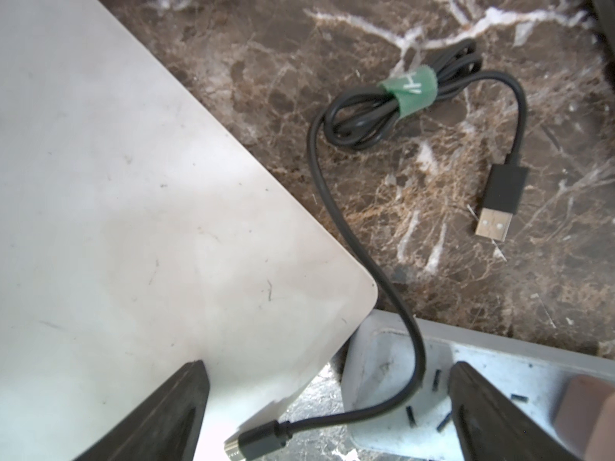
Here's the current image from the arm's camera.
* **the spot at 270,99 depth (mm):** 110
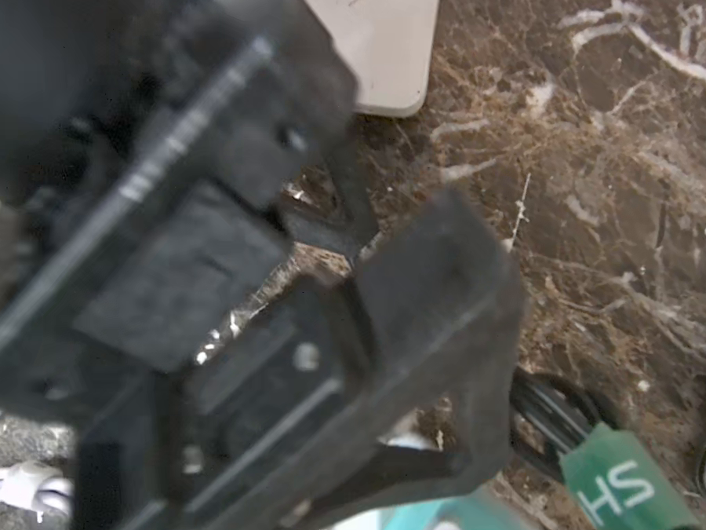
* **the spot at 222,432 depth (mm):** 68
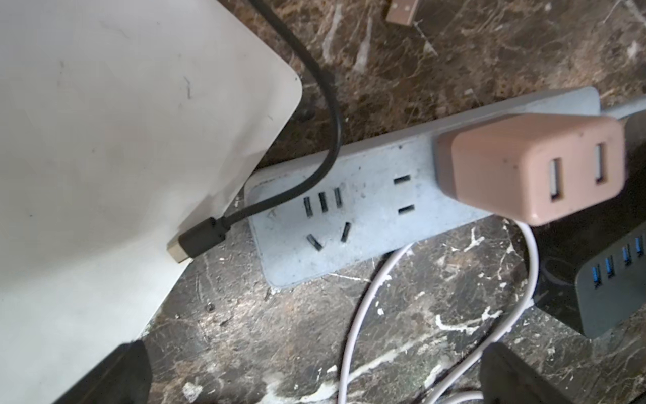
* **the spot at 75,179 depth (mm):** 119
